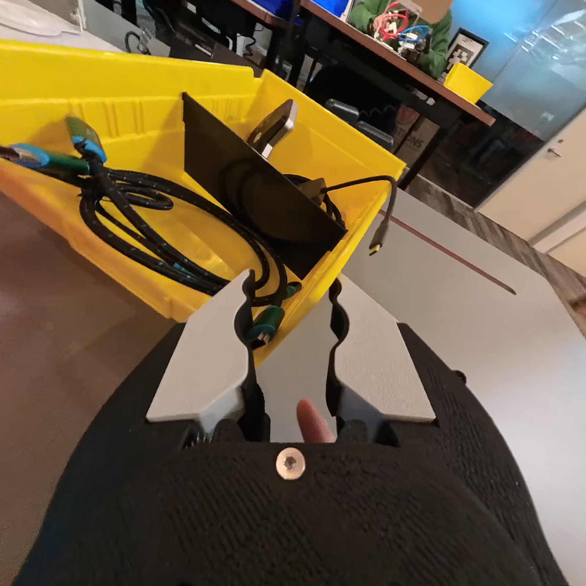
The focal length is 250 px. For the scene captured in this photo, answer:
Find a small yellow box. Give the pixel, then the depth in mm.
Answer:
(466,82), 1355 mm

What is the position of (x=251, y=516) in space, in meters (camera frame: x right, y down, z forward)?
(-0.007, 0.039, 0.043)

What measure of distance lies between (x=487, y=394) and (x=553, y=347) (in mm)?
236

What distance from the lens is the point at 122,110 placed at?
0.187 meters

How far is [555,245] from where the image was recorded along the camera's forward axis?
3412 mm

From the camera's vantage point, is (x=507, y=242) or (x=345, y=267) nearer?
(x=345, y=267)

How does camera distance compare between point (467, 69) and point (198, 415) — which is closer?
point (198, 415)

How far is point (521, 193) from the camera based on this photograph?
3.195 metres

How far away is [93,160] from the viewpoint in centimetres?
14.3

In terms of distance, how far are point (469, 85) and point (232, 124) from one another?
1.770 metres

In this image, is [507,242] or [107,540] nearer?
[107,540]

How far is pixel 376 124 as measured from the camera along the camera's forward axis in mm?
1810

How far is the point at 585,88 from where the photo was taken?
8.155 feet

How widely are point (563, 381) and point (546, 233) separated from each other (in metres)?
4.420

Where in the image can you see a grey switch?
[276,127]

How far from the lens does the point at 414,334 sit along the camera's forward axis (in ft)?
0.289

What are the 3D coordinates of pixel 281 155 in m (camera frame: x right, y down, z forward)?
(-0.016, -0.188, 0.336)

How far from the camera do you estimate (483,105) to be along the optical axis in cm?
278.0

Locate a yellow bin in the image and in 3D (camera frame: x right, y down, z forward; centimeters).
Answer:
[127,70], at (-11.8, -15.9, 17.6)

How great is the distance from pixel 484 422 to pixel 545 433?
1.068 ft
